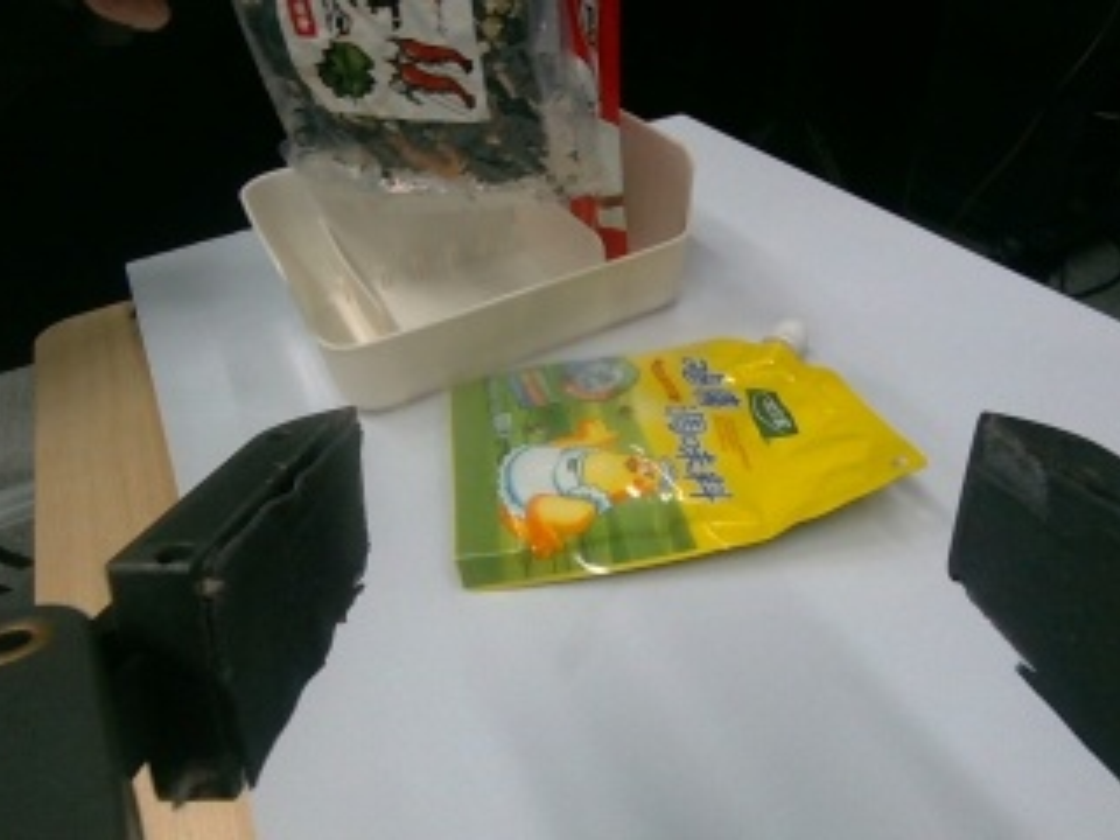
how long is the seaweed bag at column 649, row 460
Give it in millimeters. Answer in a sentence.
The estimated length of the seaweed bag at column 649, row 460 is 199 mm.
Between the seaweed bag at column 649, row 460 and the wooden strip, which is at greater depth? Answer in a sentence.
Out of the seaweed bag at column 649, row 460 and the wooden strip, the one further from the camera is the wooden strip.
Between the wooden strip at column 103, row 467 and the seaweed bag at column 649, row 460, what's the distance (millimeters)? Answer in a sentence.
The distance separating the wooden strip at column 103, row 467 and the seaweed bag at column 649, row 460 is roughly 305 mm.
